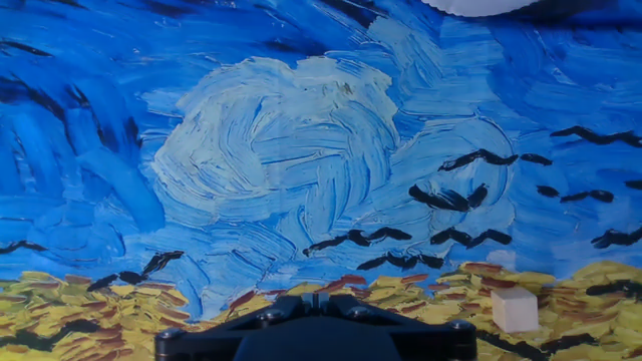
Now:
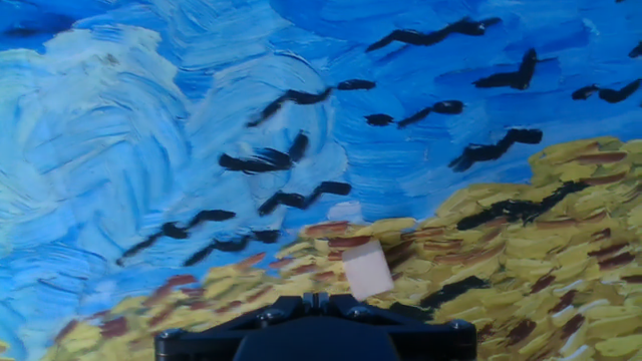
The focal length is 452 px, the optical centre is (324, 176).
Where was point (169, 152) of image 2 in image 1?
[371, 174]
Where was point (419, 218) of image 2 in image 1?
[558, 277]
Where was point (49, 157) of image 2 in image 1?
[273, 152]
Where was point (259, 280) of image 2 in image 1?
[416, 296]
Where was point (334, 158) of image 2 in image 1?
[504, 213]
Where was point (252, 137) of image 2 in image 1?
[442, 179]
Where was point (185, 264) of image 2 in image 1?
[359, 267]
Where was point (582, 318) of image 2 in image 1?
out of view
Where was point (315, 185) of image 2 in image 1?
[483, 230]
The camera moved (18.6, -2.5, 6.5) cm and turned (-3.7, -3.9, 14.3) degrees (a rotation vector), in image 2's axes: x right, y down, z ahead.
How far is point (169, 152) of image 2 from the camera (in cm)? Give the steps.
In image 1: (371, 174)
Lens distortion: small
Without the rotation = (371, 174) rotated by (3.7, 3.9, -14.3) degrees = (397, 129)
Disparity in x = 397 - 169 = 228 px
Pixels from centre = 397 - 324 = 73 px
Depth = (focal length × move right - pixels from centre × move ahead) / disparity = (452 × 18.6 - 73 × 6.5) / 228 = (8407.2 - 474.5) / 228 = 7932.7 / 228 = 34.8 cm
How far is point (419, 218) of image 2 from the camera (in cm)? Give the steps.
In image 1: (558, 277)
Lens distortion: small
Without the rotation = (558, 277) rotated by (3.7, 3.9, -14.3) degrees = (611, 184)
Disparity in x = 611 - 419 = 192 px
Pixels from centre = 611 - 324 = 287 px
Depth = (focal length × move right - pixels from centre × move ahead) / disparity = (452 × 18.6 - 287 × 6.5) / 192 = (8407.2 - 1865.5) / 192 = 6541.7 / 192 = 34.1 cm
